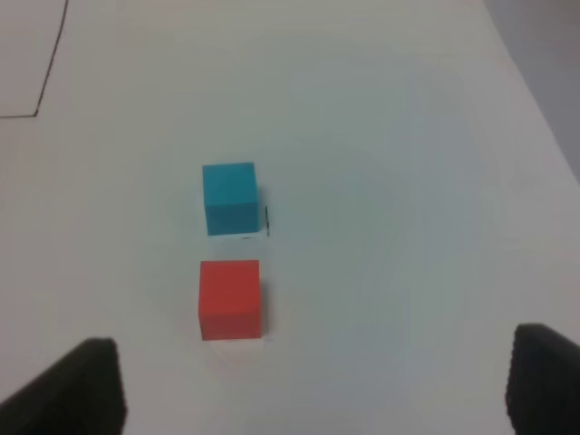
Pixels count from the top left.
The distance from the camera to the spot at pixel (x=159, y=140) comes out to 483mm.
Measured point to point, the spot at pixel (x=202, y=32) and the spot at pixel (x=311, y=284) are 325mm apart.
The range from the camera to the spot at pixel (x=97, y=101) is 508mm.
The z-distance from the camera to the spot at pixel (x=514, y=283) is 417mm.
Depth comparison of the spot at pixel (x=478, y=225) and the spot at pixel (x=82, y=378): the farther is the spot at pixel (x=478, y=225).
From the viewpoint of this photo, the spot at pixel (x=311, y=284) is 404mm away.
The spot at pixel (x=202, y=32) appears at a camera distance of 588mm.
